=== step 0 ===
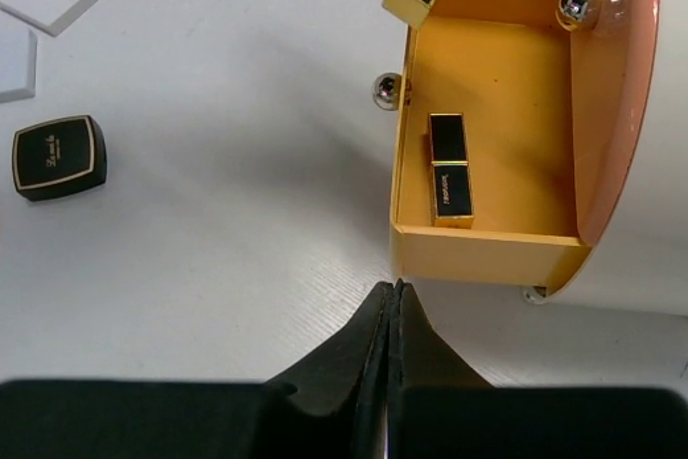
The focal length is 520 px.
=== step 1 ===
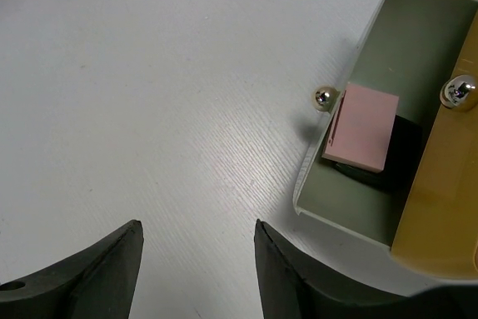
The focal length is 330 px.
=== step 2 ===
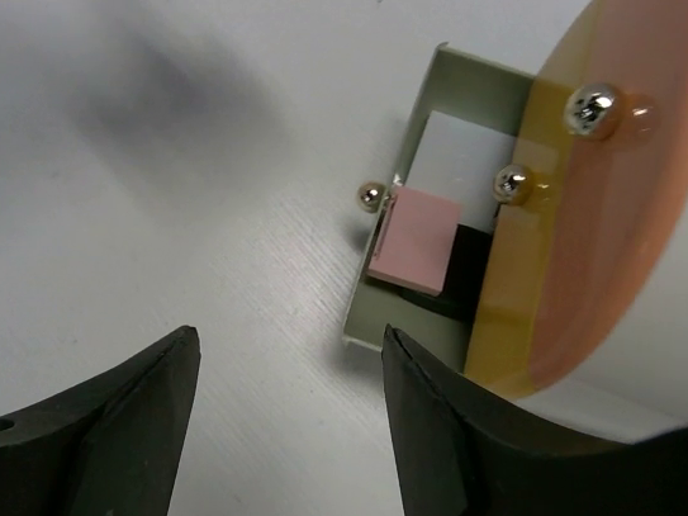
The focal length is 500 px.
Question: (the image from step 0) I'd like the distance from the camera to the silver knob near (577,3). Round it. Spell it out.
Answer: twenty-four centimetres

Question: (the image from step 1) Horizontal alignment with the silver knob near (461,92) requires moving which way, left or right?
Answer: right

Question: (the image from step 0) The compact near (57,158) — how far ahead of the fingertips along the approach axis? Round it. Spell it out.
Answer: twenty-three centimetres

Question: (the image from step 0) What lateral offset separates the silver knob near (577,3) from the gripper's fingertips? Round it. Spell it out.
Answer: right by eight centimetres

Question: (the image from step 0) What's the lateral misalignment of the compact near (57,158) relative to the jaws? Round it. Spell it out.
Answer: left by twenty-nine centimetres

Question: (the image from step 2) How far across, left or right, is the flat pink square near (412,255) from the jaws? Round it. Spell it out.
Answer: right by eight centimetres

